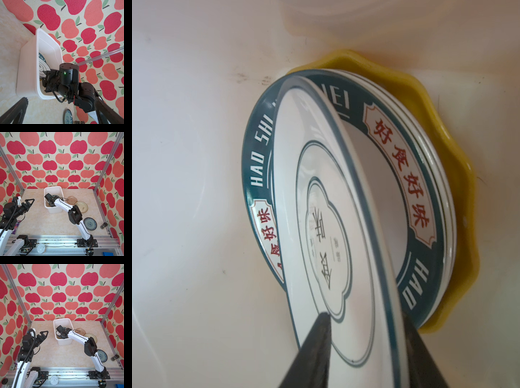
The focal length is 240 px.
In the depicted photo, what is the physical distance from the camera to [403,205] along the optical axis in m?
0.127

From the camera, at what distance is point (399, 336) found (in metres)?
0.068

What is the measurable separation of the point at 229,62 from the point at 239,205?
11.5cm

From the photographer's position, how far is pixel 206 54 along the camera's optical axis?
0.185 metres

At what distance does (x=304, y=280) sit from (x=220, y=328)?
8.2 centimetres

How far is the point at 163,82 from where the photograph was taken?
0.582ft

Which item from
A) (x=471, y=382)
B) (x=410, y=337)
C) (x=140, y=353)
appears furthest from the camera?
(x=140, y=353)

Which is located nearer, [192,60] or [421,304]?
[421,304]

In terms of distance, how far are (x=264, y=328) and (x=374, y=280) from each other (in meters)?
0.168

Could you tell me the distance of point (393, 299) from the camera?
2.72 inches

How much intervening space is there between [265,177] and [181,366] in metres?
0.136

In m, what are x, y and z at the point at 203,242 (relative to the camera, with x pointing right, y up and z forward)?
(-0.106, -0.039, 0.234)

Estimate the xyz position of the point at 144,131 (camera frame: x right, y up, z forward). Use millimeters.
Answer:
(-121, 40, 184)

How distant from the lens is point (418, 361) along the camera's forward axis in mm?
65

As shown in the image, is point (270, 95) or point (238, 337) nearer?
point (270, 95)

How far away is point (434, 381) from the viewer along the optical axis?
0.193 ft

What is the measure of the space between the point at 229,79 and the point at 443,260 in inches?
7.75

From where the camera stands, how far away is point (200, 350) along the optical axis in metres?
0.194

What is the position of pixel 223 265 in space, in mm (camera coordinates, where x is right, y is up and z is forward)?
(-93, -62, 245)

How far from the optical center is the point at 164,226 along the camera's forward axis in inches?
8.50

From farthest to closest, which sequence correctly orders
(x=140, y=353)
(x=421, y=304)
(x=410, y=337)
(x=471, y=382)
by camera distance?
(x=140, y=353) → (x=471, y=382) → (x=421, y=304) → (x=410, y=337)

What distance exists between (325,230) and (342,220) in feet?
0.078

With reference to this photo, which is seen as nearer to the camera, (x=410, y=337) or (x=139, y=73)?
(x=410, y=337)
